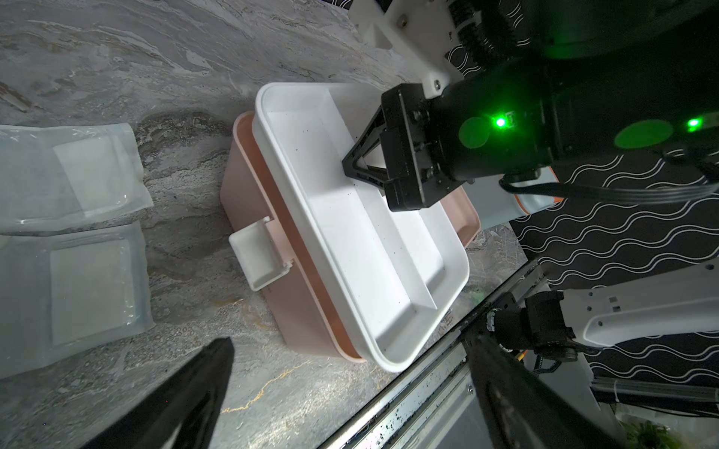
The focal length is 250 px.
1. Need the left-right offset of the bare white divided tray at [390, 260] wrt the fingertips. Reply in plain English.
34 mm to the right to line up with the bare white divided tray.
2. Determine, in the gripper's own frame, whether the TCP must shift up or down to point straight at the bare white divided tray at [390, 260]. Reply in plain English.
For pointing at the bare white divided tray at [390, 260], the required vertical shift in the end effector's frame is down.
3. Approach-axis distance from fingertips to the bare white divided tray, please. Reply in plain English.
Approx. 128 mm.
